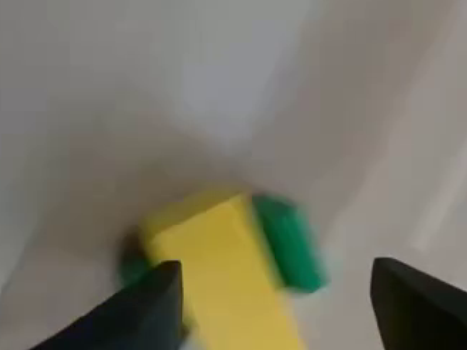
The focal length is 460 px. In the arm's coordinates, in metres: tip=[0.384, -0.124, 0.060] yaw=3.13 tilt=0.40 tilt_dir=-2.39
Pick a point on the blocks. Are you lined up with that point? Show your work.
Blocks: pixel (228, 286)
Going straight down, the gripper lands at: (231, 263)
Gap right in the picture ~ -0.001 m
Gap up in the picture ~ -0.008 m
Picture right, in the arm's axes = (cos(yaw), sin(yaw)) = (cos(3.13), sin(3.13)) = (-1.000, 0.012)
Picture up, in the arm's axes = (-sin(yaw), cos(yaw)) = (-0.012, -1.000)
Move = gap right * picture right + gap up * picture up = -0.001 * (-1.000, 0.012) + (-0.008) * (-0.012, -1.000) = (0.001, 0.008) m
Target = tip + move = (0.384, -0.124) + (0.001, 0.008) = (0.385, -0.116) m
Distance to move = sqrt(0.001**2 + 0.008**2) = 0.008 m
Lined up (within 0.02 m)? 0.008 < 0.02, so yes
